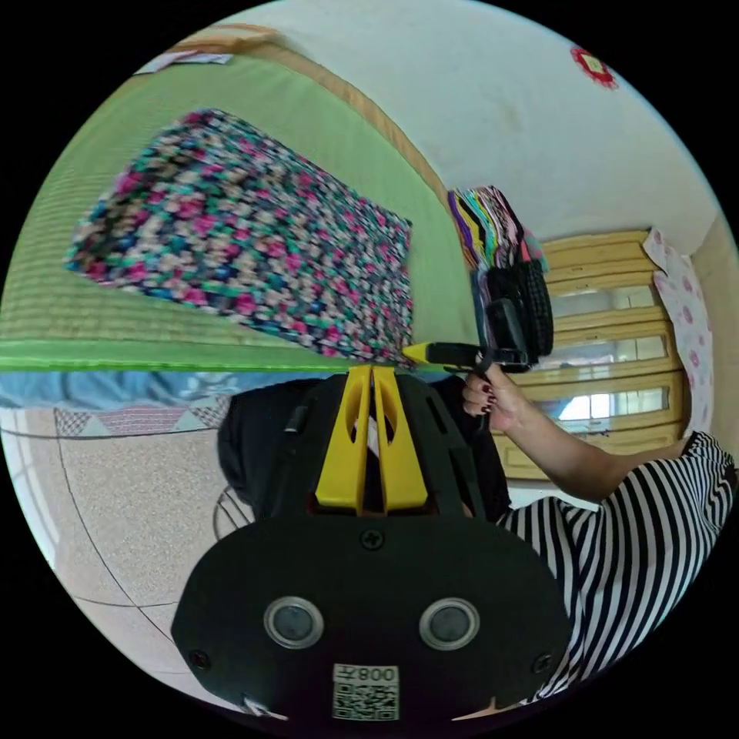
Input: distance camera the spot at 522,315
[centimeters]
Output: 72.0
Input: distance camera the spot at 373,569
[centimeters]
Output: 4.0
Input: distance camera the spot at 478,200
[centimeters]
Output: 72.3
Input: distance camera the spot at 420,185
[centimeters]
Output: 54.4
